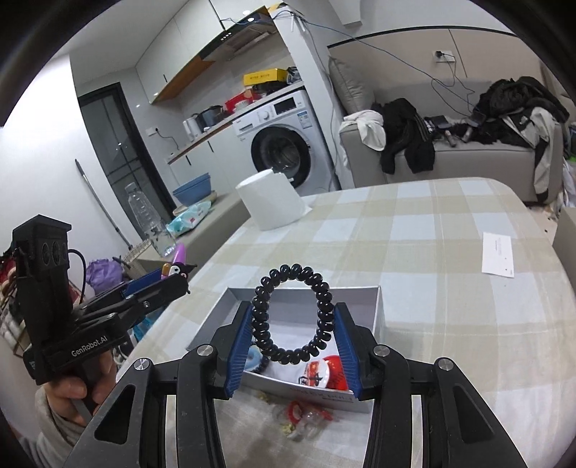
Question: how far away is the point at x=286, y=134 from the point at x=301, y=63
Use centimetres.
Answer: 49.0

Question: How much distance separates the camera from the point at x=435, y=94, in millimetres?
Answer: 999

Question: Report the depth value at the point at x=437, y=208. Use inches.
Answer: 13.3

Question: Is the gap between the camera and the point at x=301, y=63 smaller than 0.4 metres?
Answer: no

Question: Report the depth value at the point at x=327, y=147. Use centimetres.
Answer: 131.0

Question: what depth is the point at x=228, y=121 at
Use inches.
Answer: 57.3

